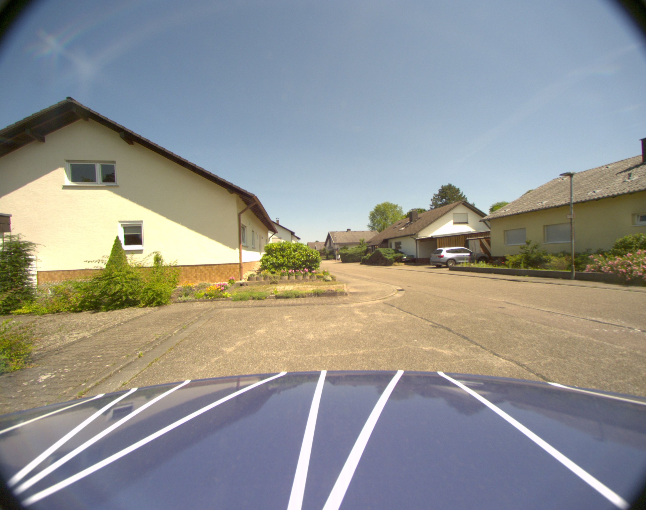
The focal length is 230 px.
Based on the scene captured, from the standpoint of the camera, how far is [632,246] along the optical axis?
30.6 ft

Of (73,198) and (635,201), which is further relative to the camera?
(635,201)

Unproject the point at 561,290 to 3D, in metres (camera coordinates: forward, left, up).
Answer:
(9.29, -9.70, -1.37)

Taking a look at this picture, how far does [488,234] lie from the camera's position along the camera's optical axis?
2241 cm

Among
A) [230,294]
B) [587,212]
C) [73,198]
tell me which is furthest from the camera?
[587,212]

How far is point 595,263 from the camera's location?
9.83 metres

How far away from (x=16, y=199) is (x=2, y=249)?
5144 mm

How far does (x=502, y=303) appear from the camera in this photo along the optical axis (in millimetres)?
7387

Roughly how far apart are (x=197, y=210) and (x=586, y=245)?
2102 centimetres

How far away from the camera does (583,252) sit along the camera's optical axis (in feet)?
42.9

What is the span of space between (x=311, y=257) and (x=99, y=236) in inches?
371

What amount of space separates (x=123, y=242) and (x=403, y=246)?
1032 inches

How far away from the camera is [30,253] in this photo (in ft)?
22.5

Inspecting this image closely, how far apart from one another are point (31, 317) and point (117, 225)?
4.60 metres

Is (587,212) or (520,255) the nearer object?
(587,212)

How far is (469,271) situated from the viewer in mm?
15305

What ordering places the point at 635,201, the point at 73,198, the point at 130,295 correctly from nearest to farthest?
the point at 130,295 → the point at 73,198 → the point at 635,201

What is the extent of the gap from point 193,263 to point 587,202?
21.0 meters

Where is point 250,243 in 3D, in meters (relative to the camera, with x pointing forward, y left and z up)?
(13.70, 4.47, 0.86)

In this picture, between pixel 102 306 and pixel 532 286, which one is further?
pixel 532 286

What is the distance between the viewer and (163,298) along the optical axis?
7.12m

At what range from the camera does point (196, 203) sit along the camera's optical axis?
407 inches

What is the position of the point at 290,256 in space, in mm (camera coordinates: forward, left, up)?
(11912, 1782, 38)
